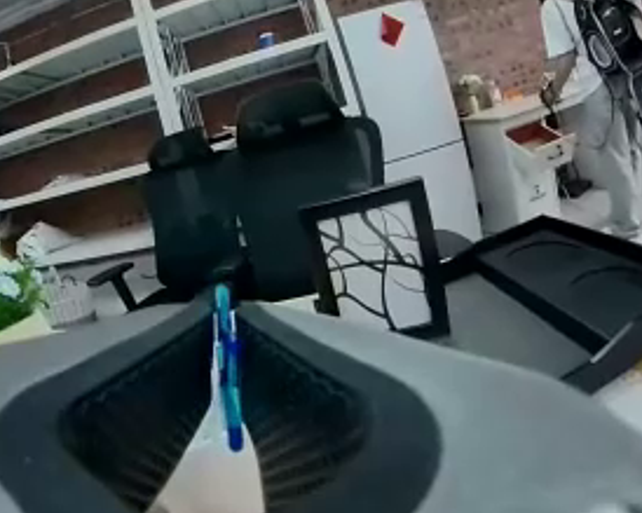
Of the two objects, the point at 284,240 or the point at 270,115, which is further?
the point at 284,240

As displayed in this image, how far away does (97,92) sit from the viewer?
6.465ft

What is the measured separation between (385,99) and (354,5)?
93.9 cm

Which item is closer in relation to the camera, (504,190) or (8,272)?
(8,272)

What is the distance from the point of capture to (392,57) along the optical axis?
1.667 metres

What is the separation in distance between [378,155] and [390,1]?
1.796 m

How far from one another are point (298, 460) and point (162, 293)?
1.519 metres

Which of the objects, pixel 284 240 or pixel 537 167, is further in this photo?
pixel 537 167

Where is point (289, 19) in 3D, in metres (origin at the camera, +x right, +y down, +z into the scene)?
(-0.150, -1.558, 2.009)

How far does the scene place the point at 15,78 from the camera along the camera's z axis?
1480 mm

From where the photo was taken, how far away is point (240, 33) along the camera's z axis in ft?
6.551

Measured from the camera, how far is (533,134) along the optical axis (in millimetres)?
1967

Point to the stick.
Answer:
[223,364]

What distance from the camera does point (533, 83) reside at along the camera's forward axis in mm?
2411

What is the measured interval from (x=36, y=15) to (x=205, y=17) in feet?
5.145

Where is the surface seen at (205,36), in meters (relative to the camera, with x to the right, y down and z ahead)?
(-0.746, -1.462, 1.966)

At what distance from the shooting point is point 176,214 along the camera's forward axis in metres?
1.432

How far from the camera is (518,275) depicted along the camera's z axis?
36.3cm
